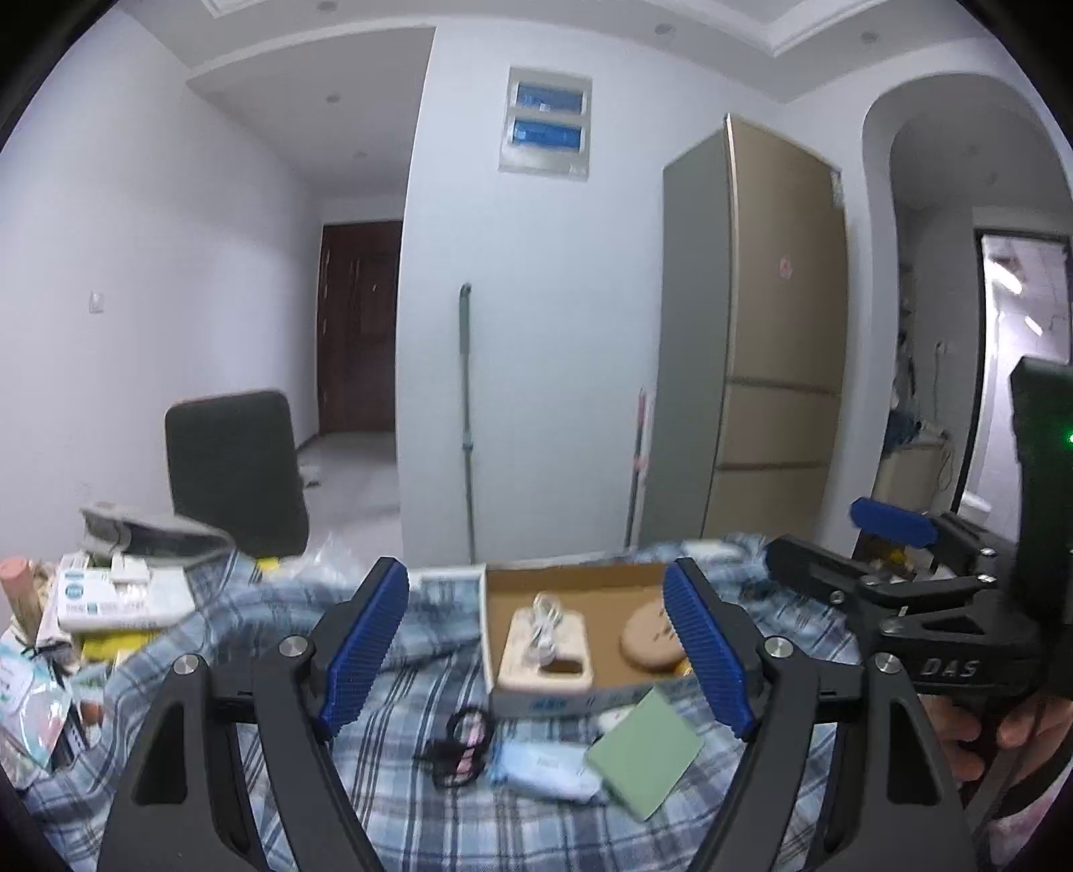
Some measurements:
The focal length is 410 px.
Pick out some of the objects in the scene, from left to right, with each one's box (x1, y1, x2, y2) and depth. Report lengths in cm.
black chair: [165, 391, 309, 557], 79.2 cm
brown door: [318, 221, 402, 434], 344.6 cm
white box: [479, 558, 689, 718], 27.7 cm
cardboard box: [480, 563, 687, 718], 46.1 cm
light blue packet: [488, 739, 607, 804], 21.5 cm
white cable: [528, 592, 563, 667], 38.0 cm
round wooden object: [620, 597, 685, 672], 35.5 cm
refrigerator: [638, 116, 848, 545], 105.9 cm

